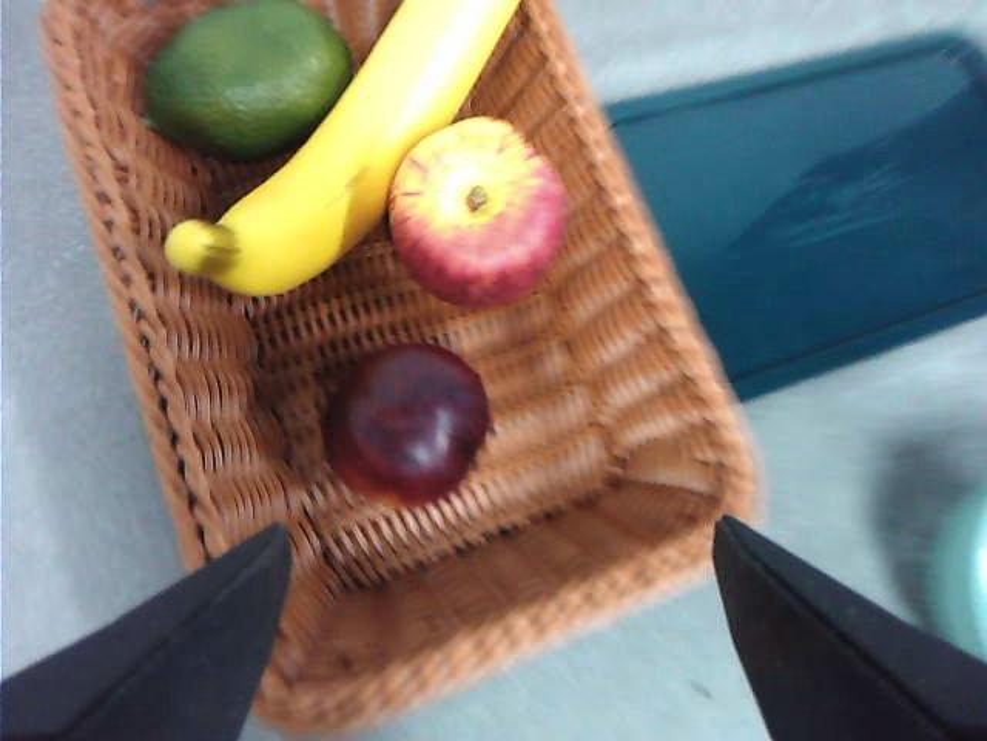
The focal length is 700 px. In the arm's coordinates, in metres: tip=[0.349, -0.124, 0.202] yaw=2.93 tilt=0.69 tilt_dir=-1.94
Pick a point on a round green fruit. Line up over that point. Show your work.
Round green fruit: at (247, 74)
Where the gripper would land: (459, 574)
Gap right in the picture ~ -0.085 m
Gap up in the picture ~ 0.182 m
Picture right, in the arm's axes = (cos(yaw), sin(yaw)) = (cos(2.93), sin(2.93)) = (-0.978, 0.210)
Picture up, in the arm's axes = (-sin(yaw), cos(yaw)) = (-0.210, -0.978)
Move = gap right * picture right + gap up * picture up = -0.085 * (-0.978, 0.210) + 0.182 * (-0.210, -0.978) = (0.045, -0.196) m
Target = tip + move = (0.349, -0.124) + (0.045, -0.196) = (0.394, -0.320) m
Length of the move = sqrt(0.045**2 + (-0.196)**2) = 0.201 m
Already lined up (within 0.02 m)? 0.201 >= 0.02, so no
